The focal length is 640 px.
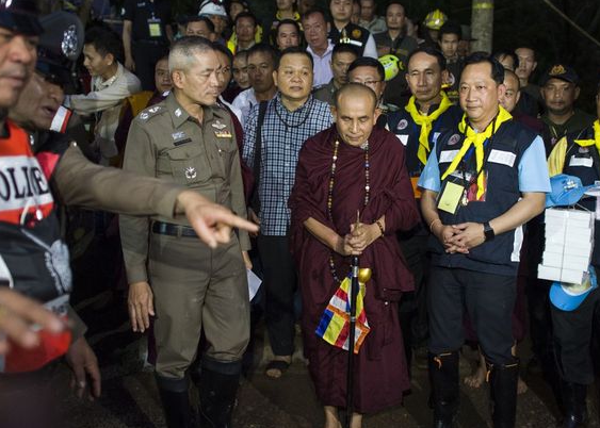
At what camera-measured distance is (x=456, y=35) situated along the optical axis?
7.05 metres

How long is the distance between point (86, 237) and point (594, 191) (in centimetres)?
428

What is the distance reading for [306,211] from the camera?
3.76 m

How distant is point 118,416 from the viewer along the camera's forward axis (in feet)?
13.5

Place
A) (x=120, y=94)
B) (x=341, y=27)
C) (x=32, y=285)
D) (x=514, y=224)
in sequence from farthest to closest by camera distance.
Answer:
1. (x=341, y=27)
2. (x=120, y=94)
3. (x=514, y=224)
4. (x=32, y=285)

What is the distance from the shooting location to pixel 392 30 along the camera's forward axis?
26.6 feet

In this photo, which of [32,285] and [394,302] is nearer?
[32,285]

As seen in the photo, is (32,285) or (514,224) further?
(514,224)

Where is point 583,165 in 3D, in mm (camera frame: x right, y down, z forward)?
(1728, -296, 3955)

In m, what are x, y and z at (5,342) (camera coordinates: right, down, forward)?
(-0.60, 0.26, 1.31)

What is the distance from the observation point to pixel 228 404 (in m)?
3.68

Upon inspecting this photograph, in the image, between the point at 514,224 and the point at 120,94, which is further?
the point at 120,94

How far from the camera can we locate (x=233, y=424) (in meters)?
4.07

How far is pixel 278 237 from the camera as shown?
4.53 m

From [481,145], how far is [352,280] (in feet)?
3.40

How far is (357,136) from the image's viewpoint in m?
3.68

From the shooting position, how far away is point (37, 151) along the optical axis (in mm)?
1953

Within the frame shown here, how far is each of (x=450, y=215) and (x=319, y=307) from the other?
35.9 inches

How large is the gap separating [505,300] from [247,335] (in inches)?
56.3

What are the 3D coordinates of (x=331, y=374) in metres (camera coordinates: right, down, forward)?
(0.19, 0.93, 3.76)

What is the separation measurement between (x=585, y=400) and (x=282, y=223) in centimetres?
226

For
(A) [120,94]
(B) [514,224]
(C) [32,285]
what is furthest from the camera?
(A) [120,94]

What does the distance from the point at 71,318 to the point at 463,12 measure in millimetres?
16481
